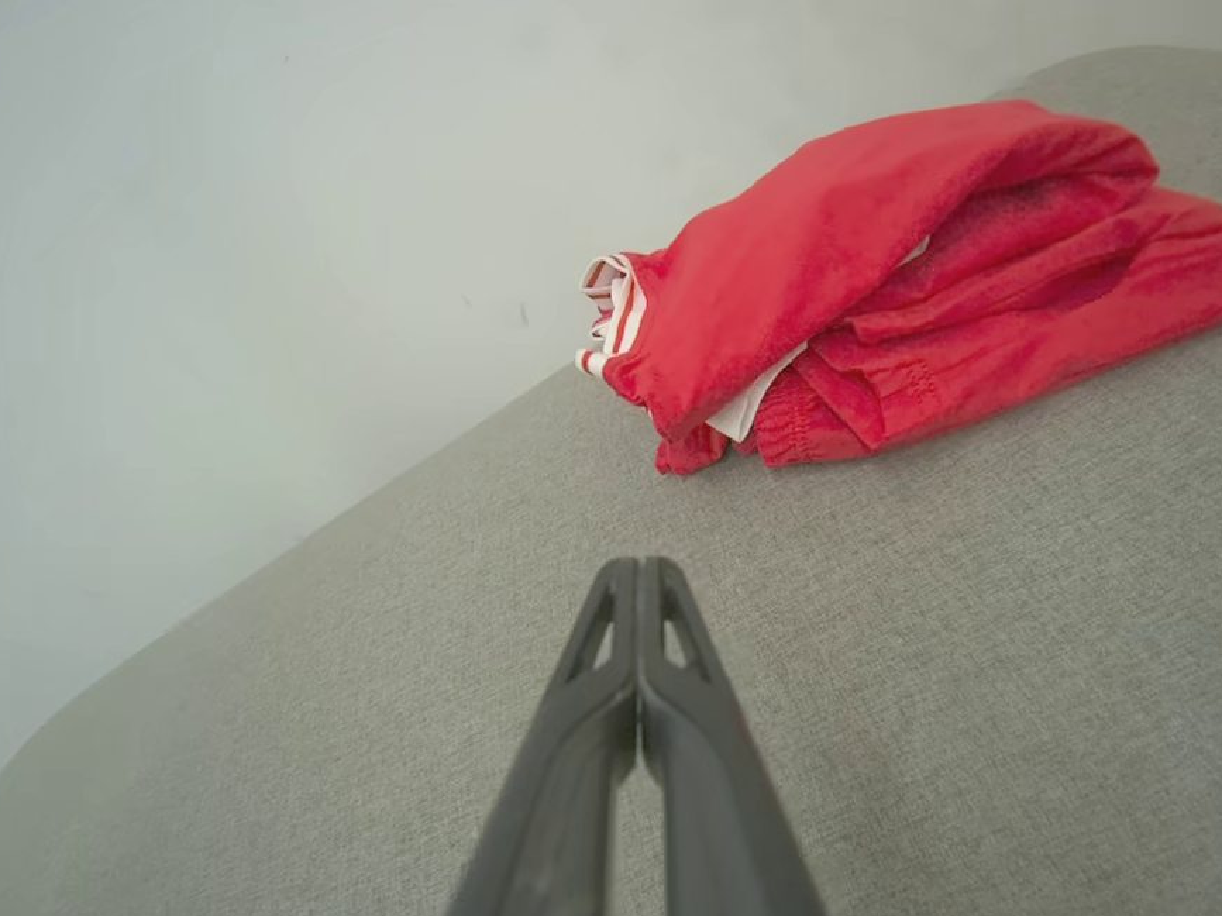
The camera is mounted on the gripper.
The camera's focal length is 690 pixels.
Guess the length of the garment. No need to be exact.
=> Best guess, 0.20 m.
